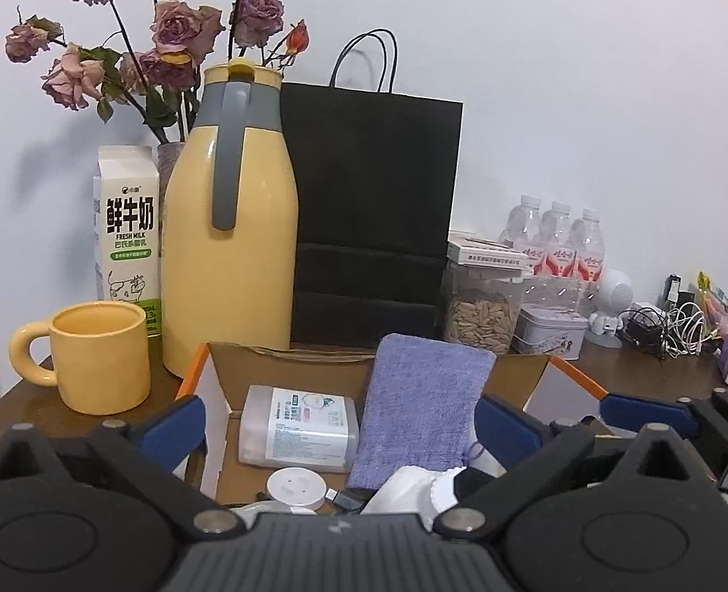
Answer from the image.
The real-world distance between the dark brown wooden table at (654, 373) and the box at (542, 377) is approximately 33 cm.
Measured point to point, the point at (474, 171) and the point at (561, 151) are 17 cm apart.
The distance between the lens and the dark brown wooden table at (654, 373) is 55 cm.
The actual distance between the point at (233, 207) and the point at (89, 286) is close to 44 cm.
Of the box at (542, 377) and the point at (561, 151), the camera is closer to the box at (542, 377).
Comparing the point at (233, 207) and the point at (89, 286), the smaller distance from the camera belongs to the point at (233, 207).
